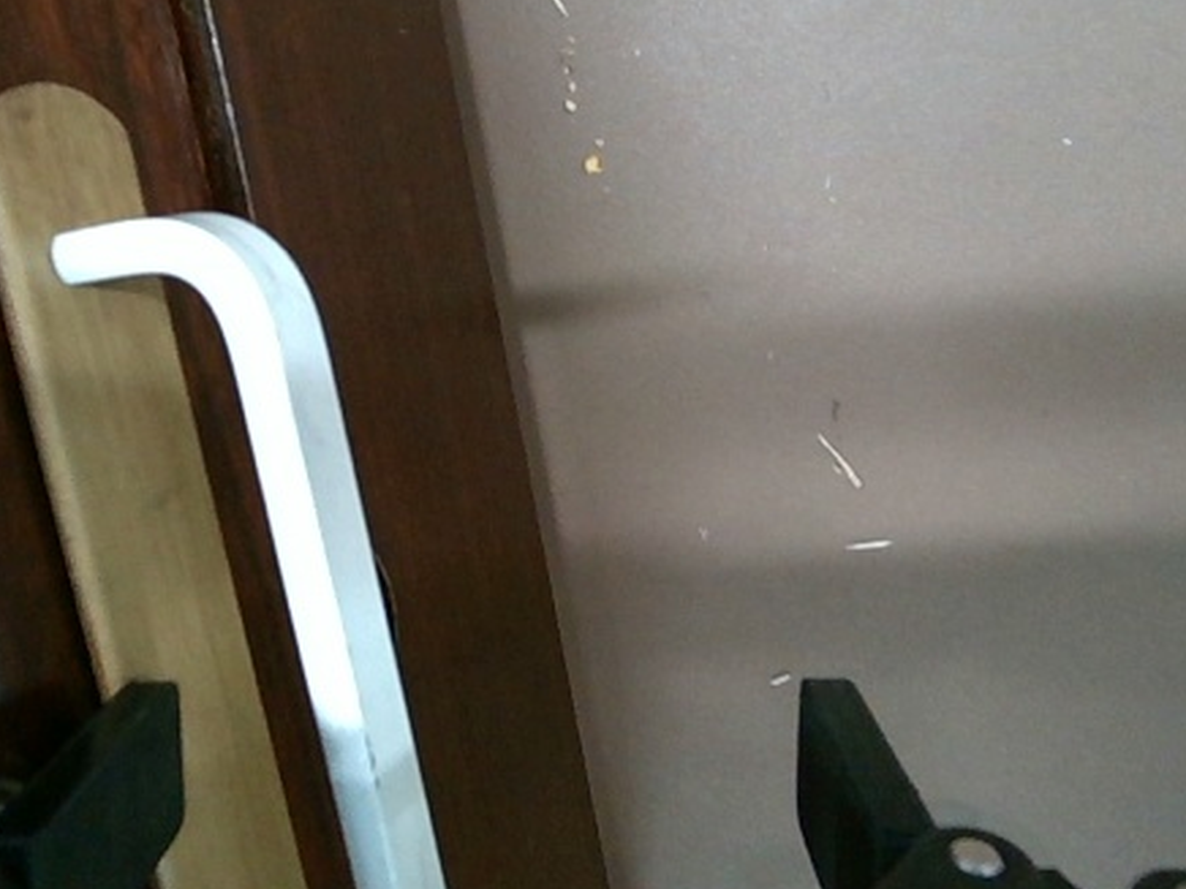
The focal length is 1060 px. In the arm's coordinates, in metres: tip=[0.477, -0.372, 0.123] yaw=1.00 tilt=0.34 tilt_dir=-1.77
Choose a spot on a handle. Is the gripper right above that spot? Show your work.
Handle: pixel (238, 267)
Where the gripper would land: (491, 703)
Offset right in the picture ≈ -0.023 m
Offset up in the picture ≈ 0.072 m
Picture right, in the arm's axes = (cos(yaw), sin(yaw)) = (cos(1.00), sin(1.00)) = (0.540, 0.841)
Picture up, in the arm's axes = (-sin(yaw), cos(yaw)) = (-0.841, 0.540)
Move = offset right × picture right + offset up × picture up = -0.023 × (0.540, 0.841) + 0.072 × (-0.841, 0.540) = (-0.073, 0.020) m
Goal = tip + move = (0.477, -0.372) + (-0.073, 0.020) = (0.404, -0.352) m
Length of the move = √((-0.073)² + 0.020²) = 0.076 m
Lined up (within 0.02 m)? 0.076 ≥ 0.02, so no
